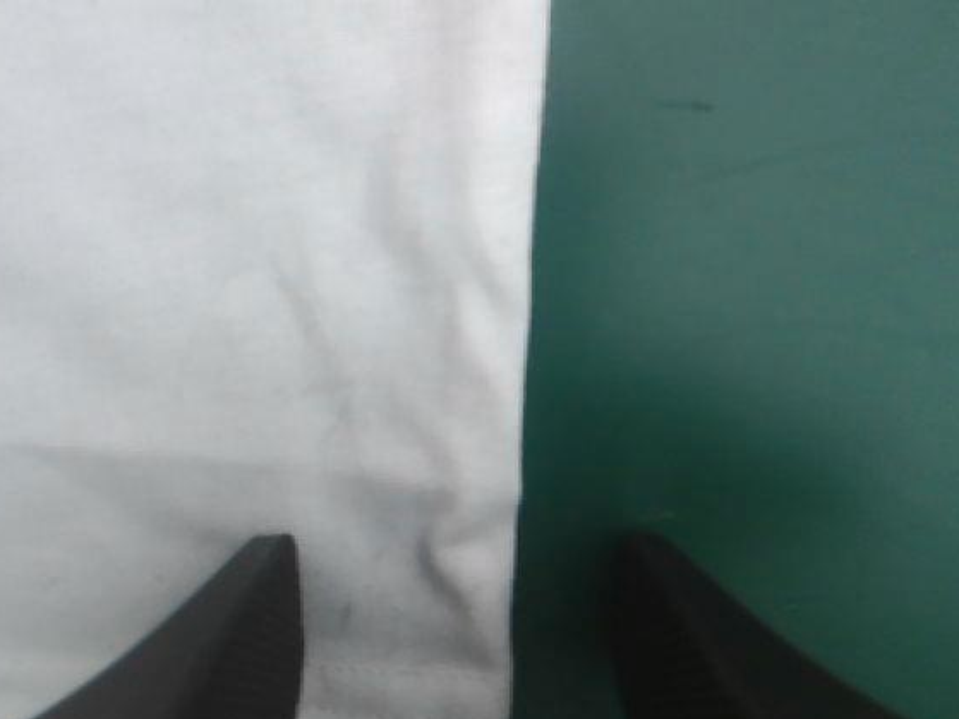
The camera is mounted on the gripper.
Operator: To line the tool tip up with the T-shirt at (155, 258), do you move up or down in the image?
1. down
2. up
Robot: 2
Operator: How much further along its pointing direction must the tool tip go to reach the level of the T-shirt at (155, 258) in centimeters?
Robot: 0.6 cm
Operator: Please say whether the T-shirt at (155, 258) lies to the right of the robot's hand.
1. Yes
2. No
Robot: 2
